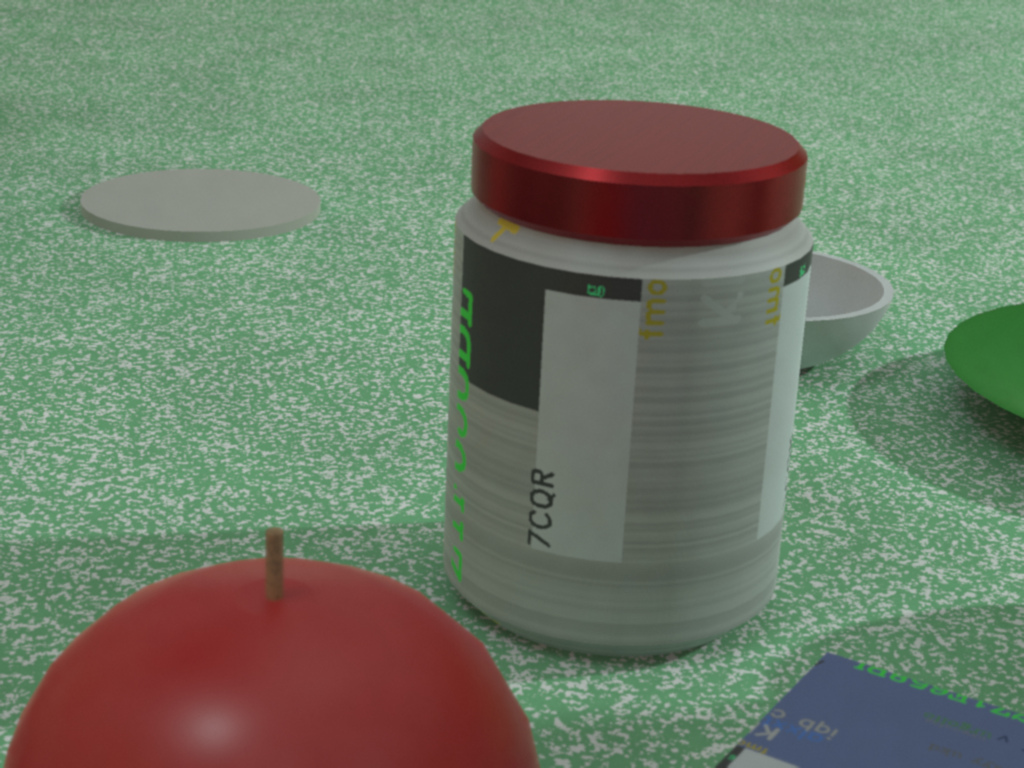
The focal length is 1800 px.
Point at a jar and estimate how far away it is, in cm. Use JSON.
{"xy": [624, 372], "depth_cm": 35.9}
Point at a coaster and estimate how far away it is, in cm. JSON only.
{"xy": [200, 205], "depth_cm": 69.2}
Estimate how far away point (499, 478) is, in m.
0.379
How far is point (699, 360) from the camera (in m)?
0.360
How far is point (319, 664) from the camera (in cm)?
24.0
